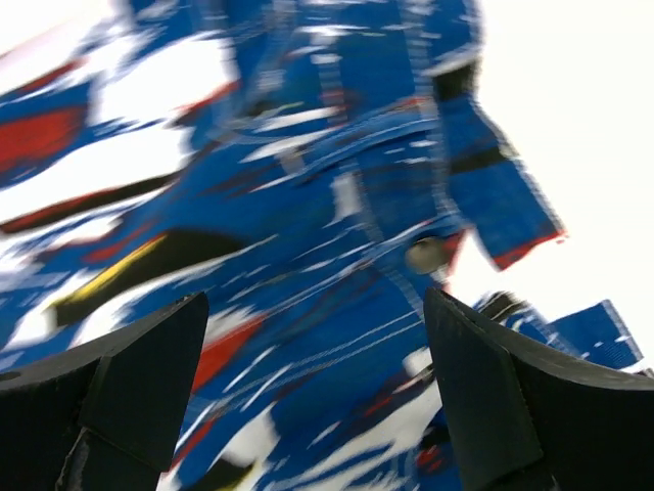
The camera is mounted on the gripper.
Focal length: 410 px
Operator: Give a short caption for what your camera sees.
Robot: Gripper over colourful patterned fabric
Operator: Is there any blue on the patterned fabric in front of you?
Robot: Yes, much of the fabric is blue.
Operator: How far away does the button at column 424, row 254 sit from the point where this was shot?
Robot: 19.5 centimetres
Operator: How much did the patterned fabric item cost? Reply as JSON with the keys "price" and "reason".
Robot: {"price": null, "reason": "The photo shows no price, so I can't tell what it cost."}
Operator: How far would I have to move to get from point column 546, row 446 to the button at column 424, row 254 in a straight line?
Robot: 13.4 centimetres
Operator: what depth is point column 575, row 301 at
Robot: 18.1 centimetres
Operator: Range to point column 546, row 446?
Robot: 6.6 centimetres
